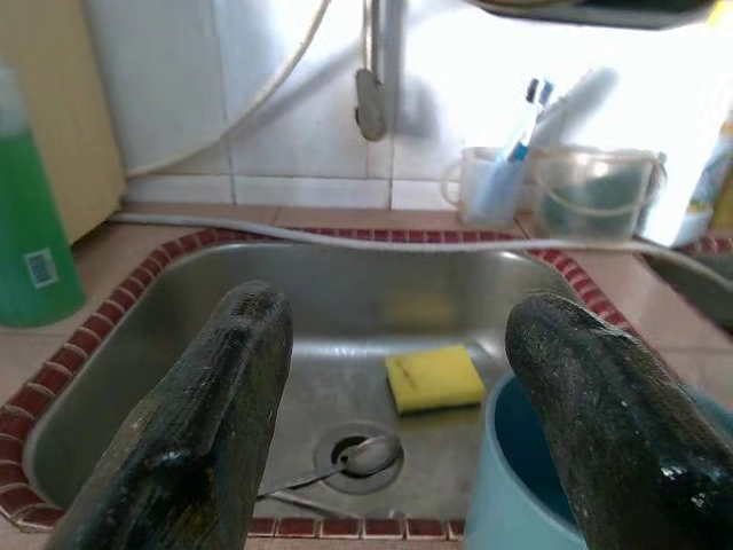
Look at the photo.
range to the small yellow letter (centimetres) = can't see any small yellow letter
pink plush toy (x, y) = no pink plush toy visible
yellow sponge position in the image = x=434, y=379
